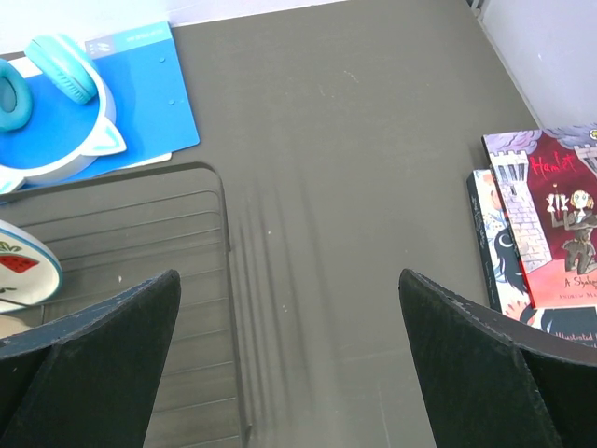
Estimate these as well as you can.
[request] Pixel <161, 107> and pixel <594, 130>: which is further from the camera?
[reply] pixel <161, 107>
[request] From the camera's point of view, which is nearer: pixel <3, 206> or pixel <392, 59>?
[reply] pixel <3, 206>
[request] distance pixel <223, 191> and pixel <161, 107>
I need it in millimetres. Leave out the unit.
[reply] 168
